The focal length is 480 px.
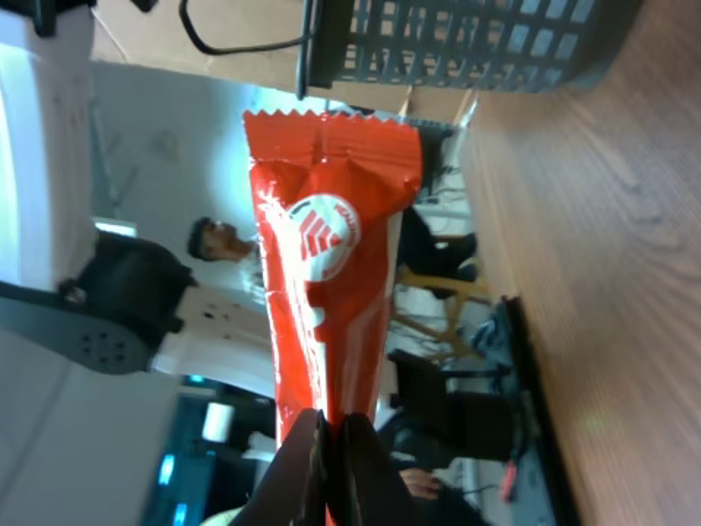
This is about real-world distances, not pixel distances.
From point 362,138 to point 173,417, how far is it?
16.279ft

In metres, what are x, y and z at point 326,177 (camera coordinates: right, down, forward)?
(-0.004, -0.015, 0.082)

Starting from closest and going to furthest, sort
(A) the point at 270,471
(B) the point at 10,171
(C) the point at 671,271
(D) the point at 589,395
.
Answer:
(A) the point at 270,471 → (B) the point at 10,171 → (C) the point at 671,271 → (D) the point at 589,395

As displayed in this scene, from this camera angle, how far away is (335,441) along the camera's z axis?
0.086 metres

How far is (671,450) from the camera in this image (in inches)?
12.23

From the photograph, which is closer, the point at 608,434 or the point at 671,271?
the point at 671,271

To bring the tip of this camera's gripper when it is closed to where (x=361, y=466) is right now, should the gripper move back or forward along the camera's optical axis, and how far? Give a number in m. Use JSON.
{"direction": "back", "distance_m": 0.026}

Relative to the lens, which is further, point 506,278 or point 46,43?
point 506,278

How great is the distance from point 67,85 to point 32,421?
4214mm

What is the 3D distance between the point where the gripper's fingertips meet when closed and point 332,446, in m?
0.010

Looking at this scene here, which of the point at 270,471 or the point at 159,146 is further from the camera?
the point at 159,146

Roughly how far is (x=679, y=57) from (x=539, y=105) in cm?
22.6

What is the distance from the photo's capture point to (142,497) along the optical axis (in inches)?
155.34

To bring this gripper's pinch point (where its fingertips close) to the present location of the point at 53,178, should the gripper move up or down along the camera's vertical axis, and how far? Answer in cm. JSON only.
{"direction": "up", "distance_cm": 8.6}

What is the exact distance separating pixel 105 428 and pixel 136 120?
106.48 inches

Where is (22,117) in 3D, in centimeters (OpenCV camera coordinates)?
(-18.5, -8.2, 26.1)

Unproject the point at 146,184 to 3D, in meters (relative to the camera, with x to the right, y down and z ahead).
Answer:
(-1.808, -0.693, 4.156)

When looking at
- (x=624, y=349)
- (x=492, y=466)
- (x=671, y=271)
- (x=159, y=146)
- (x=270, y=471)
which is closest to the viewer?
(x=270, y=471)

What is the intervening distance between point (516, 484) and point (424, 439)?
0.312 feet

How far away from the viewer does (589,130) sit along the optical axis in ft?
1.510

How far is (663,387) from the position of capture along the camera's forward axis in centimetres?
32.4

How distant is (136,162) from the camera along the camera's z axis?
13.314 feet

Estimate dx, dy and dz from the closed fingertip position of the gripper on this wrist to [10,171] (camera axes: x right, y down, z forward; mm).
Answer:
(-202, -89, 183)

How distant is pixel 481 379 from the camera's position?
52.3 centimetres

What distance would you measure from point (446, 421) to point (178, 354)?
0.253 metres

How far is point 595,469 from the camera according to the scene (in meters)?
0.379

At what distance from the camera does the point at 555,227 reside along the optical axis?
49.5 cm
